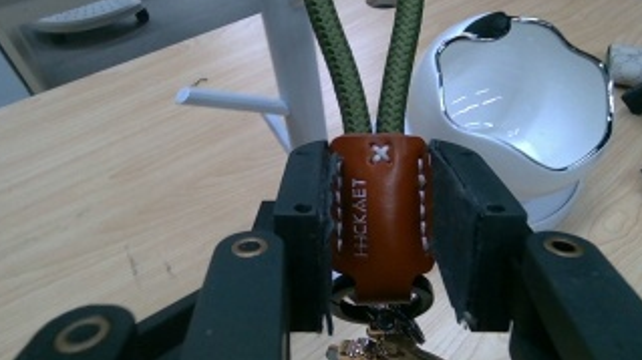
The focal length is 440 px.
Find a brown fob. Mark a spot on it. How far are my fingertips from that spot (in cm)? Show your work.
Where the fingertips would meet: at (373, 182), depth ≈ 11.4 cm
Brown fob: at (381, 186), depth ≈ 9.8 cm
Ahead = object depth - fingertip depth = 9.8 - 11.4 = -1.6 cm
Right of the fingertips ≈ 0.0 cm
Down from the fingertips ≈ 0.0 cm
Distance = √(ahead² + right² + down²) = √((-1.6)² + 0.0² + 0.0²) = 1.6 cm
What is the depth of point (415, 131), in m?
0.295
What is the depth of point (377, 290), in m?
0.097
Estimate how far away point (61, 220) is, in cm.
33.9
